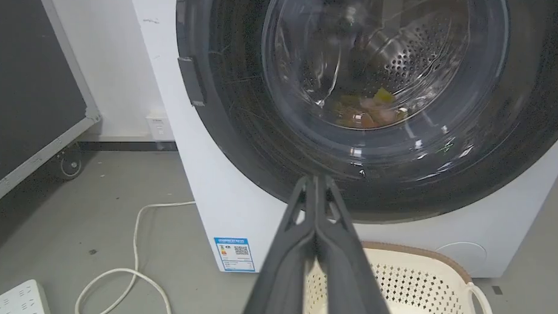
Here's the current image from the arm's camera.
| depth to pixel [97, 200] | 103.0 cm. |
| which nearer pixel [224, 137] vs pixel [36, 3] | Pixel [224, 137]. |
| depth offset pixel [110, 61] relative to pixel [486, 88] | 70.3 cm. |
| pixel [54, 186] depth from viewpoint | 114.2 cm. |
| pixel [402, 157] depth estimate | 44.3 cm. |
